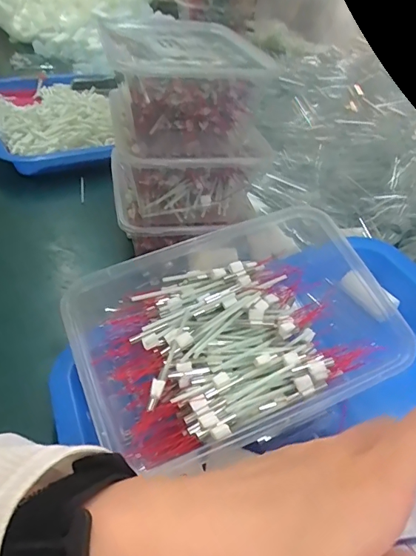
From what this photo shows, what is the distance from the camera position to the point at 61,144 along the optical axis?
0.562 meters

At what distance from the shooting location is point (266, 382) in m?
0.233

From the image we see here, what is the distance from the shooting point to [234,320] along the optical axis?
254mm

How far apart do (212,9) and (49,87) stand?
48.2 cm

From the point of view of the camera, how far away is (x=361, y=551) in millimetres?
135

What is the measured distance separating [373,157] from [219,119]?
245 mm

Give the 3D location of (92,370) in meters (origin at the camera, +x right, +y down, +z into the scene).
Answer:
(-0.063, 0.050, 0.234)

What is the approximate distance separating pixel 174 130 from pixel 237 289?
16.5 cm

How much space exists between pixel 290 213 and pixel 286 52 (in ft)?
2.864

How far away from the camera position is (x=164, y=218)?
0.370m

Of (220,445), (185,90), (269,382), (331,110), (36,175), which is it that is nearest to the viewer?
(220,445)

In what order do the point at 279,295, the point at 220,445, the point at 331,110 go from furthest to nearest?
the point at 331,110 > the point at 279,295 > the point at 220,445

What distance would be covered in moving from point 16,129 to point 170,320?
1.520 ft

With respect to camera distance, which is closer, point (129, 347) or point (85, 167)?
point (129, 347)

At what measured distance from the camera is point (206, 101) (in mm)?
334

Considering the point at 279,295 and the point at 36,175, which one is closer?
the point at 279,295

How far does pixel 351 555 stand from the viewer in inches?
5.22

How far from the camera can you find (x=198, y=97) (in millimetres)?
331

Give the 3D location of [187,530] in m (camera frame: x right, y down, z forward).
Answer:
(-0.006, 0.079, 0.137)

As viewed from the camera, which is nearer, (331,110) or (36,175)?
(36,175)

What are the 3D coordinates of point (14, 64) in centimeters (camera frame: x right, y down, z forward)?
(-40.7, -44.7, 91.2)

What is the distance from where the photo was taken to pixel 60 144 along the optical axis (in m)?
0.562

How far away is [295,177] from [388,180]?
4.22 inches
